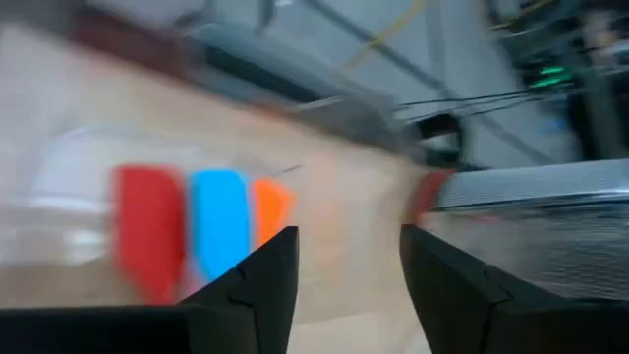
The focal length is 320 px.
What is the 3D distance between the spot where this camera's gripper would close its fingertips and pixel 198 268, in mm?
100

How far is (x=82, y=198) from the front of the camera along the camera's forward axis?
0.522 feet

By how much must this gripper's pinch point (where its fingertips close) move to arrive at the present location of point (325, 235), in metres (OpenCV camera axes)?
(-0.003, 0.026, 0.154)

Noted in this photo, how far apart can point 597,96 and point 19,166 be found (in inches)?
36.70

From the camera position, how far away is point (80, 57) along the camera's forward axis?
0.168 metres

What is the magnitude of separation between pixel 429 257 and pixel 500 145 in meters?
3.270

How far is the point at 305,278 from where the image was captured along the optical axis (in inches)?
9.54

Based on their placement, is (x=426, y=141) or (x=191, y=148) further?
(x=426, y=141)

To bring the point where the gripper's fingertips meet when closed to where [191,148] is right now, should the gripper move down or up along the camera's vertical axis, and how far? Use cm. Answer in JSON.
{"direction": "up", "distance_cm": 3.9}

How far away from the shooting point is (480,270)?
0.070 m

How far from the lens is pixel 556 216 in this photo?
266mm

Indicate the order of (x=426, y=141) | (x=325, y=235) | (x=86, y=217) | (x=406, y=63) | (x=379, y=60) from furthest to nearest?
(x=406, y=63) > (x=379, y=60) > (x=426, y=141) > (x=325, y=235) > (x=86, y=217)

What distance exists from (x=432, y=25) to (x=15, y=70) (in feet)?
9.680

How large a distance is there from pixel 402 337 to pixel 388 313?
0.106ft

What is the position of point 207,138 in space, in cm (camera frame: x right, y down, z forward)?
(-7.1, -2.8, 20.8)

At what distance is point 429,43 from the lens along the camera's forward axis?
248.9cm

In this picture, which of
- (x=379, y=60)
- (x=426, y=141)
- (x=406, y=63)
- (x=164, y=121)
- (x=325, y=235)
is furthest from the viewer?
(x=406, y=63)

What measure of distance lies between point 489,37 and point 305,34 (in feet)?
9.028

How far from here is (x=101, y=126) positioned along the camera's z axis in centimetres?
17.0

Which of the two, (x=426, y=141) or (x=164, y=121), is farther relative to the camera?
(x=426, y=141)

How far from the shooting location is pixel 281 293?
0.252 feet

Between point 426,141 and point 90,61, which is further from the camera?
point 426,141

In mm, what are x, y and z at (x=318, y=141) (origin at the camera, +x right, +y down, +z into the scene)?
(2, -34, 277)

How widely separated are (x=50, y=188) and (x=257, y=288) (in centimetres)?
14.7

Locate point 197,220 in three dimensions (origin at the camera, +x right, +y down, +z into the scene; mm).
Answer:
(-65, 22, 171)

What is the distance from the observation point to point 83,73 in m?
0.168

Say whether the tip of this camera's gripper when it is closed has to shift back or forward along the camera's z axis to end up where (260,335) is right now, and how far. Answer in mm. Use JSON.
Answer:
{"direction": "back", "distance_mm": 47}
